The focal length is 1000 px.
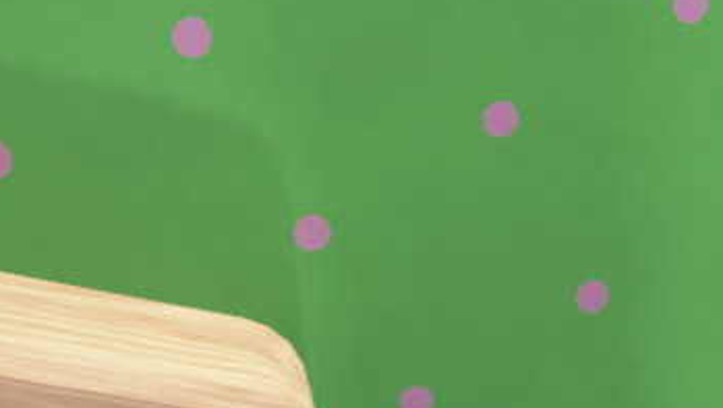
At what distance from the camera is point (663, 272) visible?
262 millimetres

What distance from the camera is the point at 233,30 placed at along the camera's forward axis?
233 millimetres

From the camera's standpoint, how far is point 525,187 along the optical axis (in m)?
0.25

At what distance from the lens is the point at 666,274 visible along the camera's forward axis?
0.26m

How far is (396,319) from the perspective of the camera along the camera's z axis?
0.831 ft

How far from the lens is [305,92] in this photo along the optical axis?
9.39 inches
